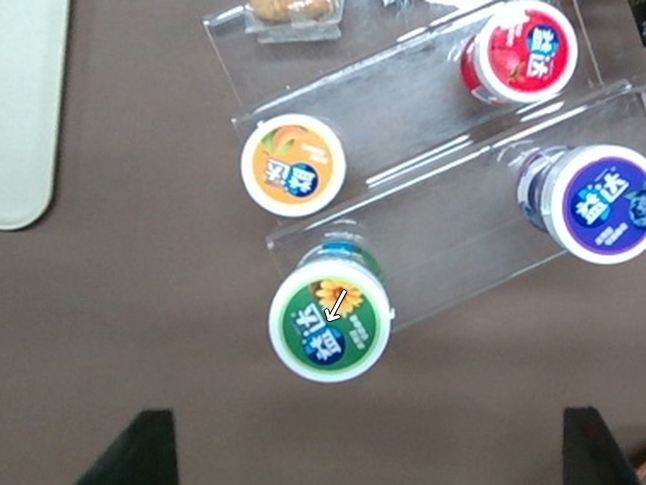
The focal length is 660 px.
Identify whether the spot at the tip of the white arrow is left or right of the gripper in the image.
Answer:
left
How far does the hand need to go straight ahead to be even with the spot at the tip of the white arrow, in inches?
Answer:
5.5 inches
